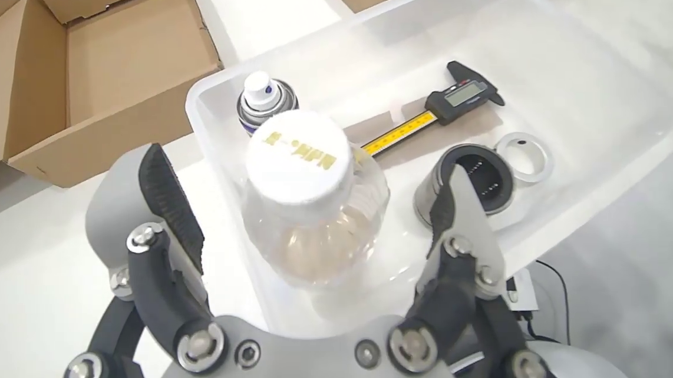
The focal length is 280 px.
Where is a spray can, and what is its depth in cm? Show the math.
Location: (265, 95)
Edges: (237, 111), (287, 84)
Span in pixels = √((287 - 237)² + (111 - 84)²) = 57 px
Actual span ≈ 3.9 cm
Depth = focal length · actual span / span in pixels = 280 · 3.9 / 57 = 19.2 cm
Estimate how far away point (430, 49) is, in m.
0.314
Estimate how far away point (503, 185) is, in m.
0.183
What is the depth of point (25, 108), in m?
0.281
